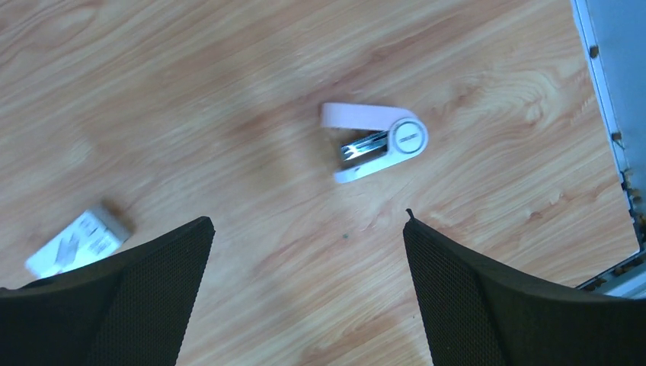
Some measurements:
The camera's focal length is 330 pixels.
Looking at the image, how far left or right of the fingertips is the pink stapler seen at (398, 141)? Right: 5.6 cm
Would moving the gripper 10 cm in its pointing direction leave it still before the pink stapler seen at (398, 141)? Nope
